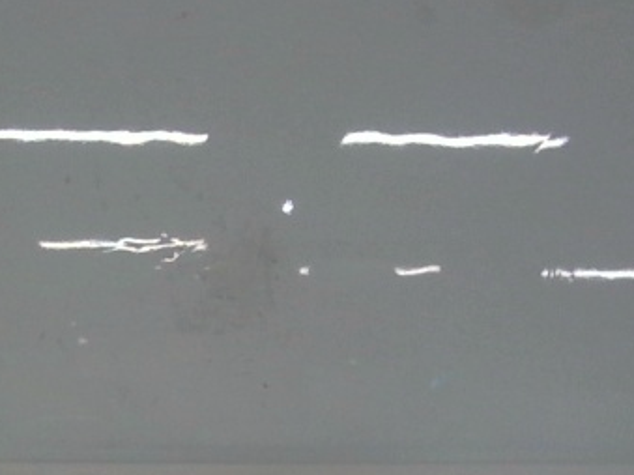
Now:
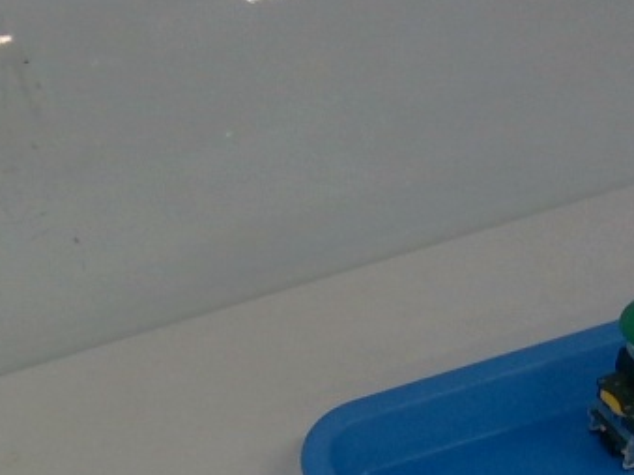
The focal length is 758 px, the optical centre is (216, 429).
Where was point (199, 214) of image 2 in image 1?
[357, 392]
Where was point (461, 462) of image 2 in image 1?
out of view
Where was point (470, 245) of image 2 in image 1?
[551, 470]
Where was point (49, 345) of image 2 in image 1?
[218, 454]
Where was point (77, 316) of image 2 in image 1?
[245, 439]
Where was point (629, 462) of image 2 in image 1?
out of view
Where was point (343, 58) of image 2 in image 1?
[486, 316]
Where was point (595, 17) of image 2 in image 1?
out of view
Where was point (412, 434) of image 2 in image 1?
out of view
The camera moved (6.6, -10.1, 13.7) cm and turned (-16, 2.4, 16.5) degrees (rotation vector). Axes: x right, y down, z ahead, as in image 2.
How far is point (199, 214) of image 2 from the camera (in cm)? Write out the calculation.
In image 1: (357, 392)
Lens distortion: small
With the camera's turn undone = (357, 392) rotated by (16, -2.4, -16.5) degrees = (284, 138)
Parallax in x = 284 − 199 = 85 px
Pixels from centre = 284 − 216 = 68 px
Depth = (focal length × move right − pixels from centre × move ahead) ÷ parallax = (758 × 6.6 − 68 × 13.7) ÷ 85 = (5002.8 − 931.6) ÷ 85 = 4071.2 ÷ 85 = 47.9 cm
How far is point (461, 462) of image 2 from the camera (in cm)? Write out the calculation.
In image 1: out of view, so can't triangulate
Depth by eye ≈ 36.9 cm
